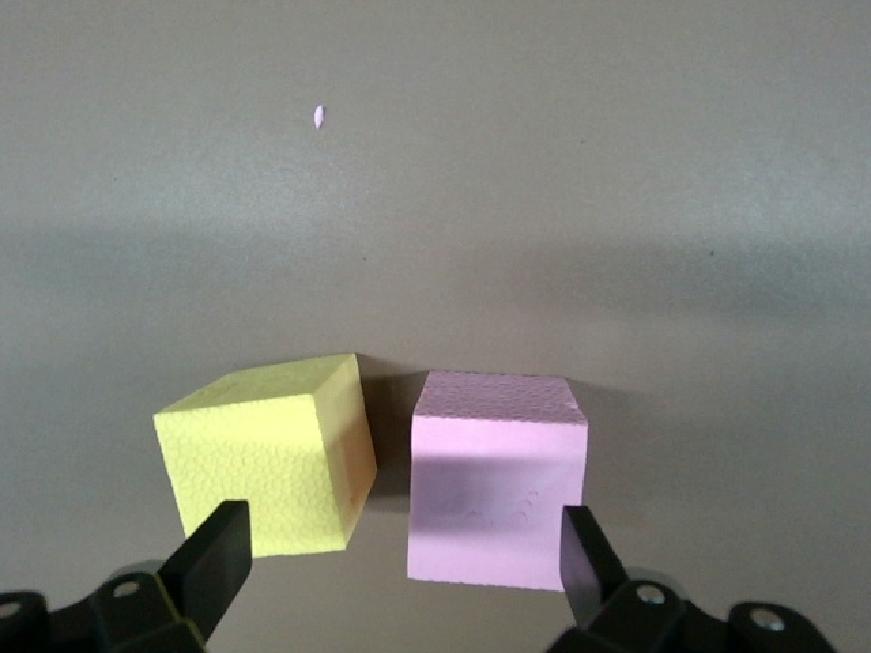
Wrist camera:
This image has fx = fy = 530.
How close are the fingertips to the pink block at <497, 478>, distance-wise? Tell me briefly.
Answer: From the fingertips, the distance to the pink block at <497, 478> comes to 3.7cm.
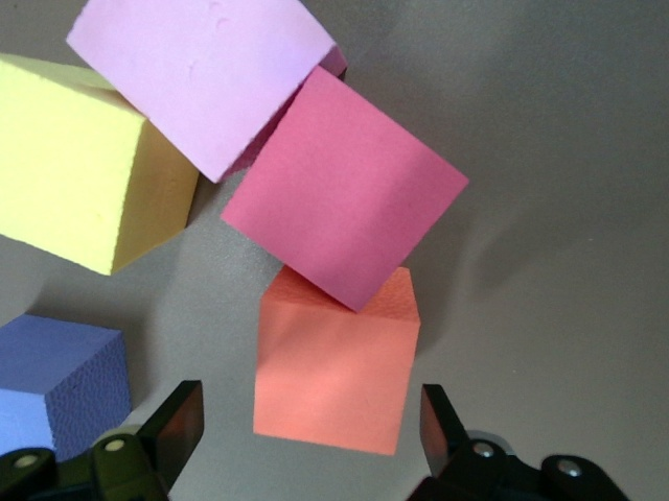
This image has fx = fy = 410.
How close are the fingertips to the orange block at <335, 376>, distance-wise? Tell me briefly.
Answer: From the fingertips, the distance to the orange block at <335, 376> comes to 2.0cm.
